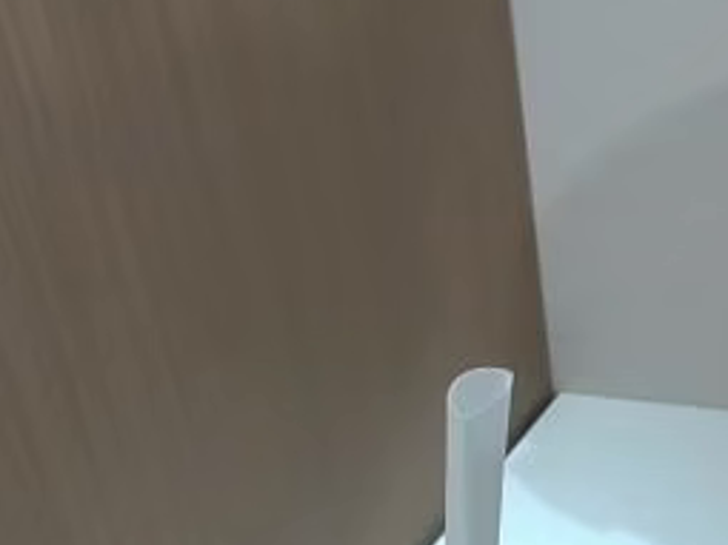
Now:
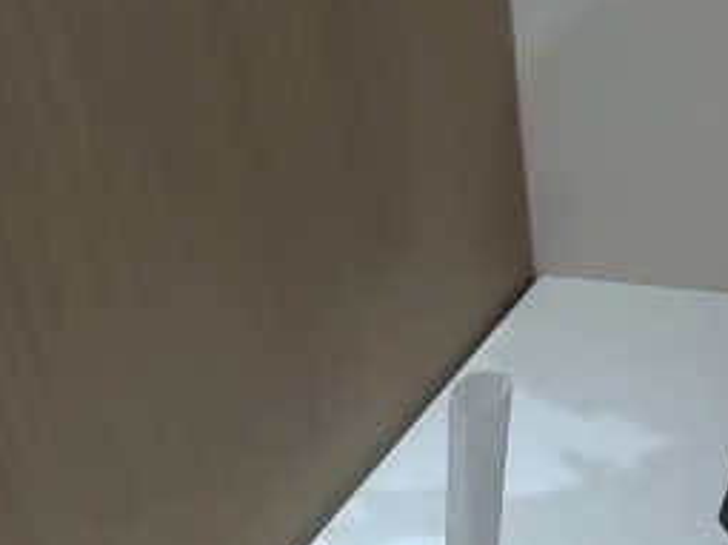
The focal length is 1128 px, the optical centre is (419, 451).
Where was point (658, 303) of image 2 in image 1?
[669, 420]
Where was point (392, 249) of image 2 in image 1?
[419, 378]
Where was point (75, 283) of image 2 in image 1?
[136, 430]
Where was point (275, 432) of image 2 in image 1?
out of view
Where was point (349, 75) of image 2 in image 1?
[379, 228]
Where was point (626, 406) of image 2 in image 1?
[637, 521]
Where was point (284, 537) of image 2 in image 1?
out of view
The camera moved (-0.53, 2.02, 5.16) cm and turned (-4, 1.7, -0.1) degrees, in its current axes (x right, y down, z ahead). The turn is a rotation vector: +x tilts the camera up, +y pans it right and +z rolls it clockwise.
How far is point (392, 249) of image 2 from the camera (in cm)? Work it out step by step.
Match in image 1: (419, 378)
Lens distortion: small
Without the rotation = (419, 378) rotated by (4, -1.7, 0.1) degrees = (386, 298)
Disparity in y = 298 - 249 = 49 px
Pixels from centre = 298 - 451 = -153 px
Depth = (focal length * move down - pixels from centre * move ahead) / disparity = (1128 * 2.02 - (-153) * 5.16) / 49 = (2278.56 - (-789.48)) / 49 = 3068.04 / 49 = 62.6 cm
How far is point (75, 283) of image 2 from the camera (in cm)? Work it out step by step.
Match in image 1: (136, 430)
Lens distortion: small
Without the rotation = (136, 430) rotated by (4, -1.7, 0.1) degrees = (99, 350)
Disparity in y = 350 - 283 = 67 px
Pixels from centre = 350 - 451 = -101 px
Depth = (focal length * move down - pixels from centre * move ahead) / disparity = (1128 * 2.02 - (-101) * 5.16) / 67 = (2278.56 - (-521.16)) / 67 = 2799.72 / 67 = 41.8 cm
